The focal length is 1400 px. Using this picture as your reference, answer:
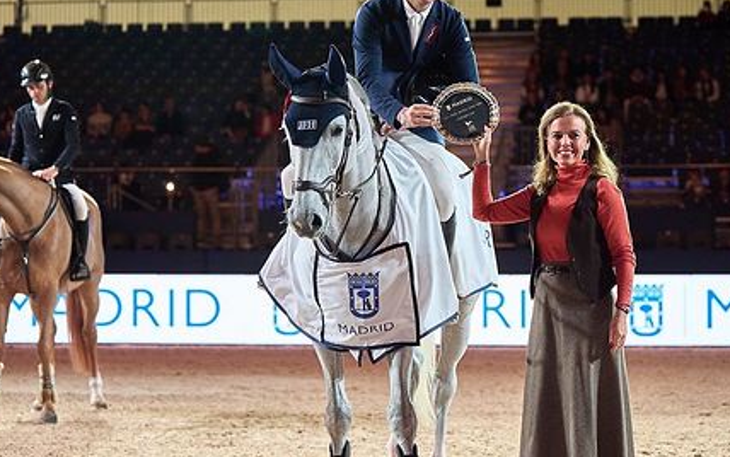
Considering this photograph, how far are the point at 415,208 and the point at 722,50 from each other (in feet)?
64.1

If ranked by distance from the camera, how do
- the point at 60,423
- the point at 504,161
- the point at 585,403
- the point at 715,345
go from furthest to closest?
the point at 504,161 → the point at 715,345 → the point at 60,423 → the point at 585,403

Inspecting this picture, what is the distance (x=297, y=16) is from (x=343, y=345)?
2185 cm

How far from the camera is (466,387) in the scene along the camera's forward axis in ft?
46.9

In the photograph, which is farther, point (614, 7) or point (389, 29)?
point (614, 7)

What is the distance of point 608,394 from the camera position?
21.6ft

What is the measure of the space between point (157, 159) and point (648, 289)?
908 centimetres

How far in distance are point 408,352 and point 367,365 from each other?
433 inches

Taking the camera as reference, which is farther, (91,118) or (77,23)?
(77,23)

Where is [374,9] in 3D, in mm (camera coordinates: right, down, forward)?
(51, -1181, 7532)

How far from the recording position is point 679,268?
19102 millimetres

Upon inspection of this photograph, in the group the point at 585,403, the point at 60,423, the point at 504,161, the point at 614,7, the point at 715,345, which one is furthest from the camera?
the point at 614,7

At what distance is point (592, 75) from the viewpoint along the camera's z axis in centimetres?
2363

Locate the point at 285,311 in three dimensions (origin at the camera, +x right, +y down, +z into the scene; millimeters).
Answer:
(-401, 419, 7073)

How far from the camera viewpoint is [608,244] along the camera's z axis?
658 cm

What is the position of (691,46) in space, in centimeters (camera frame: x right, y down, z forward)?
(594, -330, 2540)

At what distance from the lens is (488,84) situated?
2684 centimetres

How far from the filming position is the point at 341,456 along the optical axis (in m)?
7.11

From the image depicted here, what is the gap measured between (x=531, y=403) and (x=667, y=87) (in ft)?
59.2

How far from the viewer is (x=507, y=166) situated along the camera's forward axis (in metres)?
20.7

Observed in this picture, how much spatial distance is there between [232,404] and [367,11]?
6172mm

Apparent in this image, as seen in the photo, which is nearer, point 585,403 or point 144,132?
point 585,403

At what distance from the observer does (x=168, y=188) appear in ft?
67.2
